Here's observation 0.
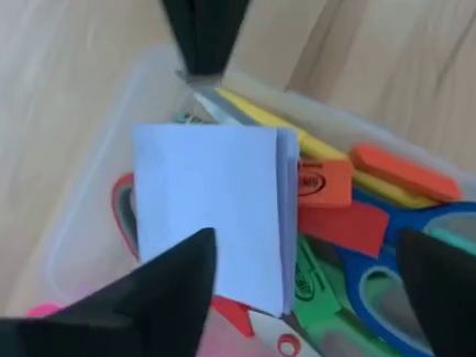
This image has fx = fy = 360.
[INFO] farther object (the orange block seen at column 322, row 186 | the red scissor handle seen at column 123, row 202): the red scissor handle
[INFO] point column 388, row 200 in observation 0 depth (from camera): 15 centimeters
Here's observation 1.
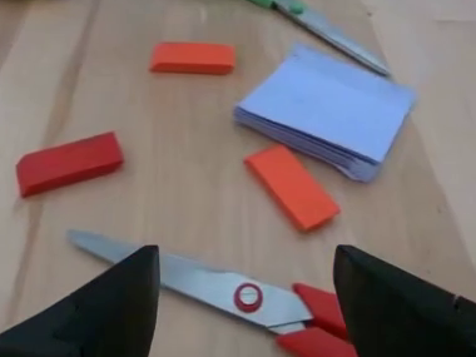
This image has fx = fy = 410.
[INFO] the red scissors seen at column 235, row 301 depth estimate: 15 centimeters
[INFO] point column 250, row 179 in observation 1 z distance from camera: 19 centimeters
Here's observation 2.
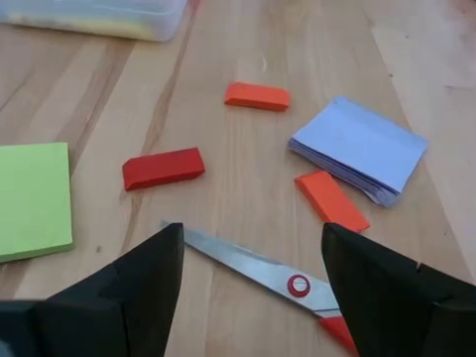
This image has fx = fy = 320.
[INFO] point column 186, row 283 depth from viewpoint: 16 centimeters
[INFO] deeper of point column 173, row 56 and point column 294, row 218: point column 173, row 56
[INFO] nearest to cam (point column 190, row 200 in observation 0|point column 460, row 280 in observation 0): point column 460, row 280 in observation 0
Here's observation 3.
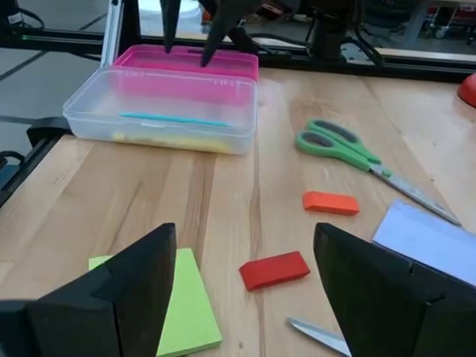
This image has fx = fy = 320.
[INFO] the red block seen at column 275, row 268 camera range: 24 centimeters
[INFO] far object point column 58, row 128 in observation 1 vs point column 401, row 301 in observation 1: point column 58, row 128 in observation 1
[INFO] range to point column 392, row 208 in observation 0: 15 centimeters
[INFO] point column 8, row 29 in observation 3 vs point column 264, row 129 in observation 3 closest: point column 264, row 129 in observation 3
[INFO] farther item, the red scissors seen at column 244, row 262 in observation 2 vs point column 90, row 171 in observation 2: point column 90, row 171 in observation 2
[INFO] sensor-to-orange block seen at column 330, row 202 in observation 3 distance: 31 centimeters
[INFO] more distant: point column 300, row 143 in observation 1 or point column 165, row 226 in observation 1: point column 300, row 143 in observation 1
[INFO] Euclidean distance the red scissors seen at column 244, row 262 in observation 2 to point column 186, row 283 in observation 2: 3 centimeters
